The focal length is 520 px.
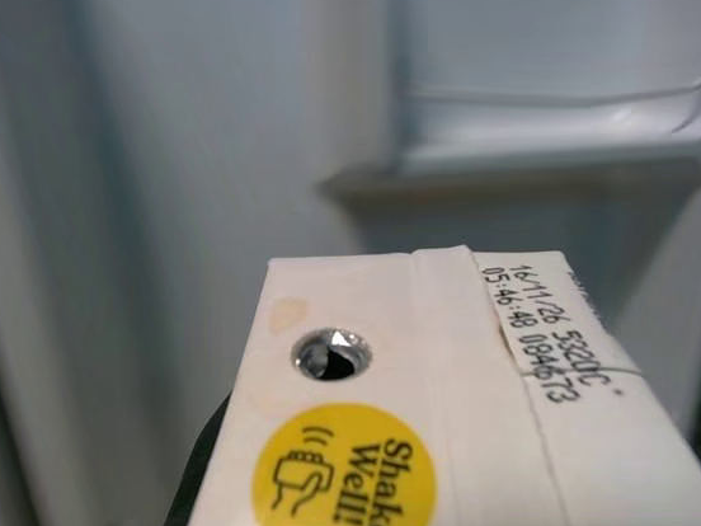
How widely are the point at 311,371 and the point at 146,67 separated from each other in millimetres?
192

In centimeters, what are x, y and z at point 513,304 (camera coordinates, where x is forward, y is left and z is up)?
(7.3, -2.3, -0.6)

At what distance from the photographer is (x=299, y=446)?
0.060m

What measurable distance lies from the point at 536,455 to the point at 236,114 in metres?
0.201

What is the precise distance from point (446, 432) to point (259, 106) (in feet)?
0.640

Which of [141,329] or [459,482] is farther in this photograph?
[141,329]

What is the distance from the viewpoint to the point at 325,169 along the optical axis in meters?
0.232

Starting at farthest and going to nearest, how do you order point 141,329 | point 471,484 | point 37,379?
point 141,329, point 37,379, point 471,484

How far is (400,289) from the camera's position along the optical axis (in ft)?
0.252

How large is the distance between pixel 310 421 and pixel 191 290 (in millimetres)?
203

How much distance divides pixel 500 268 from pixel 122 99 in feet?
0.629

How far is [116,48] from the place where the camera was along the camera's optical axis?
0.208 metres

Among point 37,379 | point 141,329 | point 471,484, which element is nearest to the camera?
point 471,484

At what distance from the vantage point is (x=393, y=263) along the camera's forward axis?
8.3 centimetres

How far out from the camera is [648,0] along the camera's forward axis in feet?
0.807

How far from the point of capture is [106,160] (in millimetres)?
219

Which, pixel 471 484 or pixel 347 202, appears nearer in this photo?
pixel 471 484

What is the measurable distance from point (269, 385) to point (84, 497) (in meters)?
0.196

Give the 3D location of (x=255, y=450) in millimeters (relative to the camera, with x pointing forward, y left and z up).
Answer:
(60, 11, -22)

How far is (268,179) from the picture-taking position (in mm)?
240

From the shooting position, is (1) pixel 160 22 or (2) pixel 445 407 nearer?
(2) pixel 445 407

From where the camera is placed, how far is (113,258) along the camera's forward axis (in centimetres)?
22.6

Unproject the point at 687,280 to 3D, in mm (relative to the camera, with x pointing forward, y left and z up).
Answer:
(255, -168, -9)
